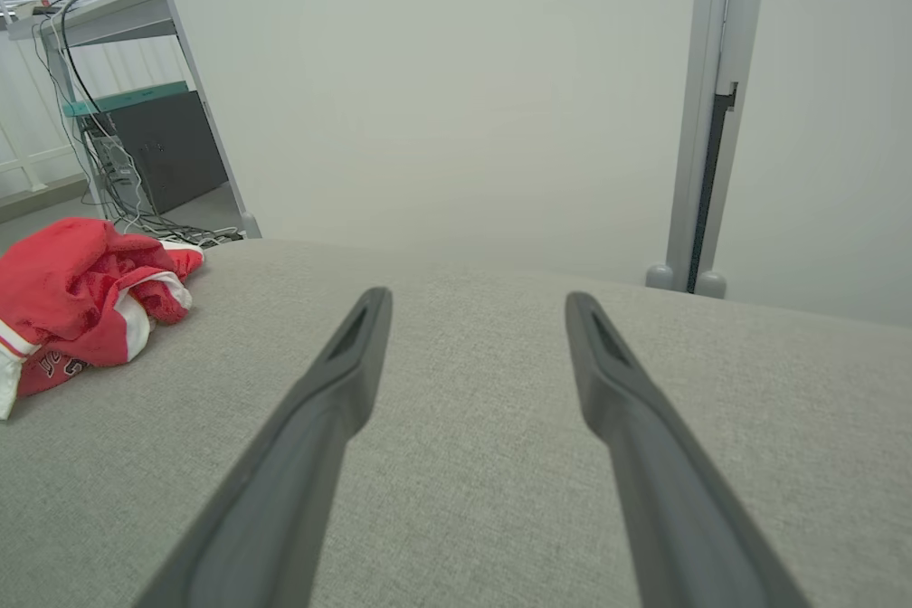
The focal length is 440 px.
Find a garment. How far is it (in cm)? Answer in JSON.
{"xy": [56, 315], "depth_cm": 31.9}
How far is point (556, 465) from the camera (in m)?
0.24
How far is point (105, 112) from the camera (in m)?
1.68
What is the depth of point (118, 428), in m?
0.30
